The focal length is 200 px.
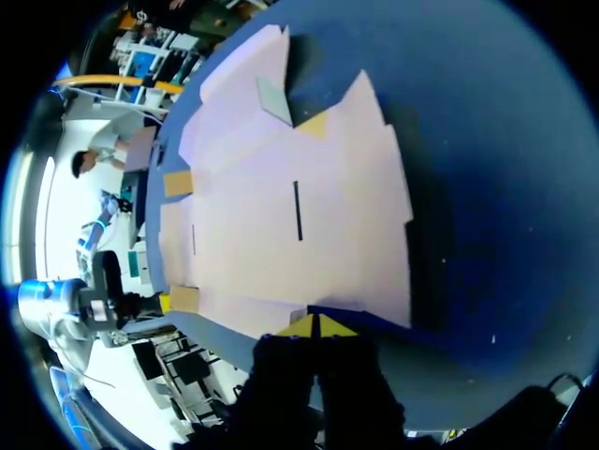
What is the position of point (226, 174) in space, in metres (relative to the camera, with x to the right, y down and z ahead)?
(-0.094, -0.071, 0.192)

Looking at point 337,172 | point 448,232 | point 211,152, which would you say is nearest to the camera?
point 448,232

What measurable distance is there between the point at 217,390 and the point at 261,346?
11.082ft

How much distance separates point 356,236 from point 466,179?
0.075 metres

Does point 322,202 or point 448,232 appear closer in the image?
point 448,232

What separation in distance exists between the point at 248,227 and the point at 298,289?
0.242 feet

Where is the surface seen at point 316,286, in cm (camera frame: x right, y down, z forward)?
(0.3, 3.2, 13.3)

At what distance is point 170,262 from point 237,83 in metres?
0.285

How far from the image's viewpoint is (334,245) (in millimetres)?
125

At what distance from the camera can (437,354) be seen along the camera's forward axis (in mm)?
88

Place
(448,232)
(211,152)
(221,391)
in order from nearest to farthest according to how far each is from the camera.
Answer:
(448,232)
(211,152)
(221,391)

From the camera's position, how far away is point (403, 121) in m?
0.095

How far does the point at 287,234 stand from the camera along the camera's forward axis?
146mm

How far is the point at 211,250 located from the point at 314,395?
19.6 cm

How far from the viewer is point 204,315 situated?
0.738 ft

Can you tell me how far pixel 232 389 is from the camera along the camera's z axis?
1.810 m

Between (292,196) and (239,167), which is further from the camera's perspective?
(239,167)

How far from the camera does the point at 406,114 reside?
0.307 feet

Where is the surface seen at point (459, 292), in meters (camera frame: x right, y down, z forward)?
(0.081, 0.029, 0.083)

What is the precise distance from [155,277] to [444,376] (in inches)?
26.64

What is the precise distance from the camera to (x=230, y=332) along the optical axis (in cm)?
20.7

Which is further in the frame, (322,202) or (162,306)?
(162,306)

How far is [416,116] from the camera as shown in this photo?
9.0cm
